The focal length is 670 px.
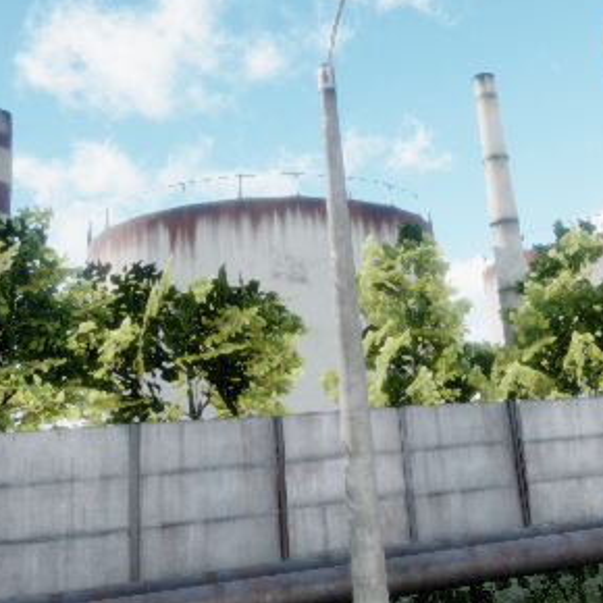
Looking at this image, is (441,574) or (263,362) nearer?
(441,574)

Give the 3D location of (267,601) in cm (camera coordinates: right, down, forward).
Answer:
(-53, 447, 1027)

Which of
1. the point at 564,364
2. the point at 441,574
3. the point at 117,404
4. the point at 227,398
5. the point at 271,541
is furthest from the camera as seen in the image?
the point at 564,364

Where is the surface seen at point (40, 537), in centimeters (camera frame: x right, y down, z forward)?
(-465, 416, 1200)

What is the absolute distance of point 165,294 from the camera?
1779 cm

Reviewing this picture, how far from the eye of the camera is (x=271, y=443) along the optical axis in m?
13.7

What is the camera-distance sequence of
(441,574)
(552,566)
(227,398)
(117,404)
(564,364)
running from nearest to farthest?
(441,574) < (552,566) < (117,404) < (227,398) < (564,364)

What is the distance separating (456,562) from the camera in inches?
453

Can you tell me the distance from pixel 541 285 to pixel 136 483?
20.2m

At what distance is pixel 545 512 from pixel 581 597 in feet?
11.4

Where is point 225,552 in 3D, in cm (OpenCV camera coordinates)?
(-148, 478, 1310)

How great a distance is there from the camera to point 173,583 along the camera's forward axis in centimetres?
1085

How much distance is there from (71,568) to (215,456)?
3.17m

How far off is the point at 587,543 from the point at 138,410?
1057 centimetres

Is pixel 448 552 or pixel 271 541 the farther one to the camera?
pixel 271 541

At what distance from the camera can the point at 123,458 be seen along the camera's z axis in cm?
1267

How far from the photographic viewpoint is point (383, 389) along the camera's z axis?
1668 cm

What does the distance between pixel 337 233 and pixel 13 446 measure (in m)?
7.14

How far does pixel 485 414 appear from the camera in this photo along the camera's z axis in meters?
15.7

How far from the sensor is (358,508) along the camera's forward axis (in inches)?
354

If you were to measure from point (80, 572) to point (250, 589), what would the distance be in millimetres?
3737

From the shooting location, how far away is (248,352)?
60.3ft

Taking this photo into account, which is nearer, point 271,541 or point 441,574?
point 441,574
